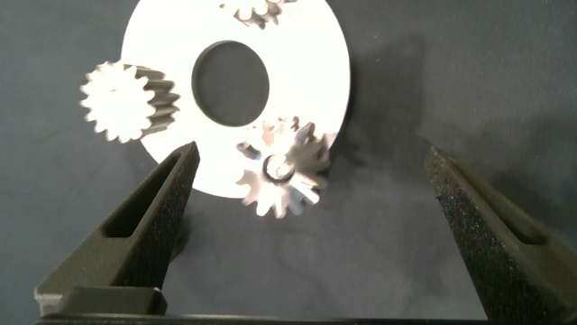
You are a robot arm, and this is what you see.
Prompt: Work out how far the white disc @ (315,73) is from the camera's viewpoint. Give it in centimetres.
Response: 16.0 cm

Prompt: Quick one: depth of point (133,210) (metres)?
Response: 0.087 m

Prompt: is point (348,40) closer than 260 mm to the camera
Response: Yep

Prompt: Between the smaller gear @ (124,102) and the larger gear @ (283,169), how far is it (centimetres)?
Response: 9.2 cm

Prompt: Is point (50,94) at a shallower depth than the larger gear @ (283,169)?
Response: Nope

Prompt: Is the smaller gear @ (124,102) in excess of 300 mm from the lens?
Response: Nope

